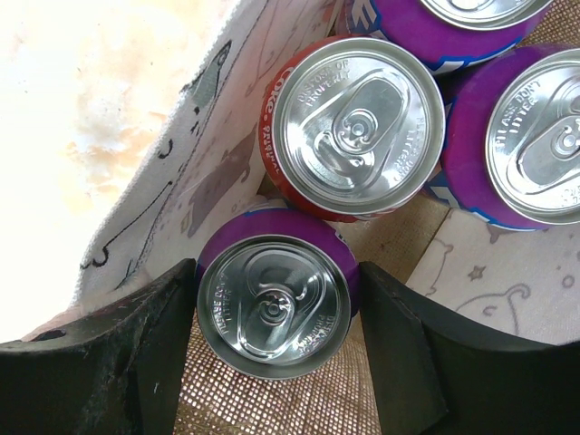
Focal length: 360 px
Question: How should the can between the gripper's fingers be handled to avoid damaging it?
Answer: Grip its sides gently and keep it upright.

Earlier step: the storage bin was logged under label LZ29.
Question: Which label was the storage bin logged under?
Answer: LZ29

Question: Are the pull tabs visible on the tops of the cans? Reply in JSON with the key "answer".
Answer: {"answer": "yes"}

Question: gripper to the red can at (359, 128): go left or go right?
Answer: Right

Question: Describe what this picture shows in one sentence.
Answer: A black gripper is around a drink can, with more cans standing nearby beside patterned fabric, all seen from above.

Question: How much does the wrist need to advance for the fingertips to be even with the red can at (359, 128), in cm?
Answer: 1.3 cm

